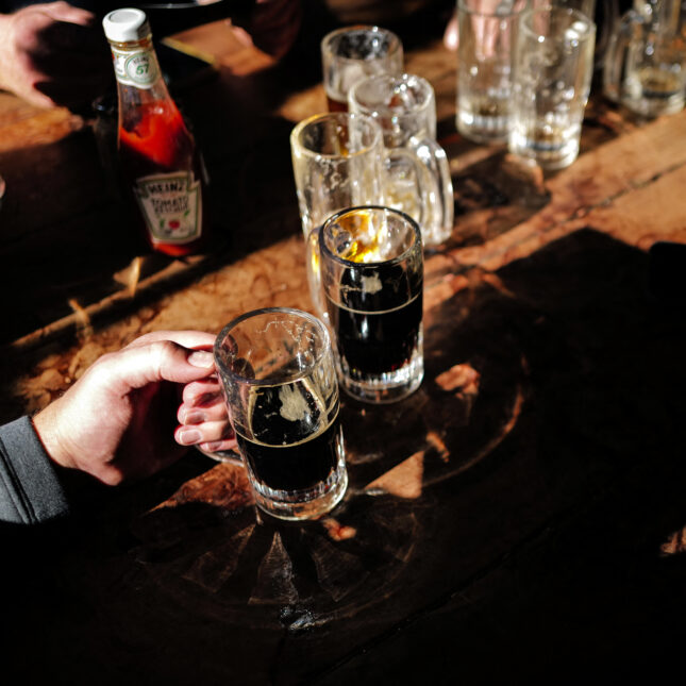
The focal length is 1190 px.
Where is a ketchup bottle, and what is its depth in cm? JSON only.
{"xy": [153, 140], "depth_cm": 89.3}
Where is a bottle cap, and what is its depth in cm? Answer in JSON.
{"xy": [126, 24], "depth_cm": 81.3}
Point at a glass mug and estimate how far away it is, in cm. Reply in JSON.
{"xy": [284, 410], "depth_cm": 73.7}
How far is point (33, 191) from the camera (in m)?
1.05
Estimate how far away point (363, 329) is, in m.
0.80
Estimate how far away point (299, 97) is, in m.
1.14
